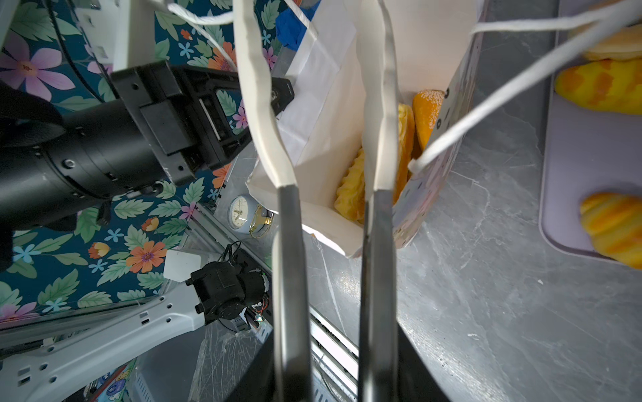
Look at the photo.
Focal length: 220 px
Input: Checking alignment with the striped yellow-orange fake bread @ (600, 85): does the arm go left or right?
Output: right
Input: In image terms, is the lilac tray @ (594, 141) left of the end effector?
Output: nope
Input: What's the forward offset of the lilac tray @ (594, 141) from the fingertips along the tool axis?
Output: about 9.0 inches
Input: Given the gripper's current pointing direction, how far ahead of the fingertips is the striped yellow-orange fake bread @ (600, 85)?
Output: about 9.4 inches
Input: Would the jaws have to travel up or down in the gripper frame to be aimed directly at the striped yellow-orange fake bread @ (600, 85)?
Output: up
